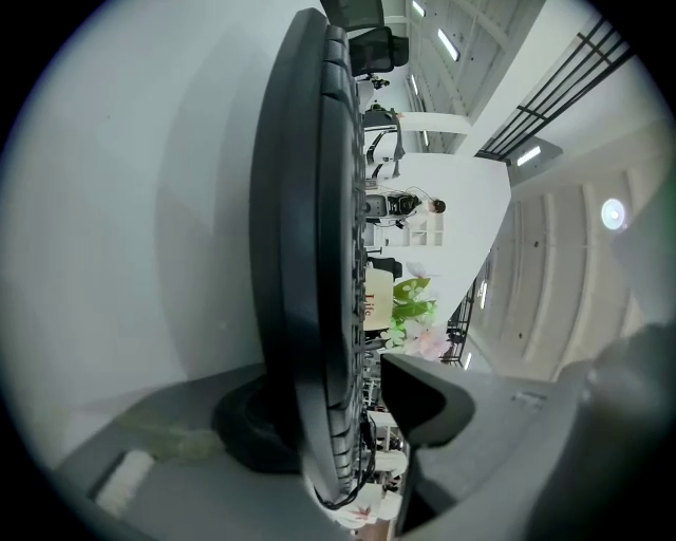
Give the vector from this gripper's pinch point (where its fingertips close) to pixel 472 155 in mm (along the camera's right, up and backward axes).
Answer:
(2581, 2409, -2071)

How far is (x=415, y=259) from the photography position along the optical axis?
2847 millimetres

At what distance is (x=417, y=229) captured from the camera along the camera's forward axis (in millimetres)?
2686

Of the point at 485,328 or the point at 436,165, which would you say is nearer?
the point at 436,165

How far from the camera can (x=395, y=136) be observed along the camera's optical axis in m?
1.56

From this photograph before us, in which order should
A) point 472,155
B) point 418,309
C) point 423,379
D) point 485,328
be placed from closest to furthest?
point 423,379, point 418,309, point 472,155, point 485,328

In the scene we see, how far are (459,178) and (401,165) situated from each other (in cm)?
115.7

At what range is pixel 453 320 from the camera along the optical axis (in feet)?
13.65

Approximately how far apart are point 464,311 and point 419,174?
3.99m

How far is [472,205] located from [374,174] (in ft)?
6.44

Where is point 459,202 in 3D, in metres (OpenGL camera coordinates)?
(2.211, 1.354, -2.440)

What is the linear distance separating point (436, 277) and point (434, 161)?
2.27m

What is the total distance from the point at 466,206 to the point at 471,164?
0.93 metres

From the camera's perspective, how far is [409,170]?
256.3cm

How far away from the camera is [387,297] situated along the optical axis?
27.2 cm

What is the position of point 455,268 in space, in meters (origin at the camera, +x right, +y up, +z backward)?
(2.189, 0.105, -2.693)

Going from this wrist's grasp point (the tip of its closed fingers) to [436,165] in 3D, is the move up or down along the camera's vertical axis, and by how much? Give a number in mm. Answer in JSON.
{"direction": "up", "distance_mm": 2136}

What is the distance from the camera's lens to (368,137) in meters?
1.62

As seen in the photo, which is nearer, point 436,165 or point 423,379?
point 423,379

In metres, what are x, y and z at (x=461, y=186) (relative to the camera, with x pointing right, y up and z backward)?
(2.252, 1.667, -2.378)

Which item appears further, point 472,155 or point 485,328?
point 485,328

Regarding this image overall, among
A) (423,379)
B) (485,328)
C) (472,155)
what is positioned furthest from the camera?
(485,328)

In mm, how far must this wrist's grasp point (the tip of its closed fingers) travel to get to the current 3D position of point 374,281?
186

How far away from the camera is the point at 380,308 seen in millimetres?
271

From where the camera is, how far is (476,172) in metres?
2.24

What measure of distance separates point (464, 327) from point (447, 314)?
2.13 metres
